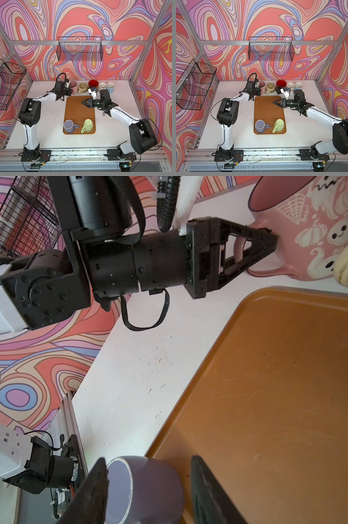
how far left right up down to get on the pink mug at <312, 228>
Move 17.0 cm right and 10.0 cm up to align with the pink mug at <312, 228>.
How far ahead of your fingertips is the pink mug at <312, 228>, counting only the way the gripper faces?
About 16.8 cm along the axis.
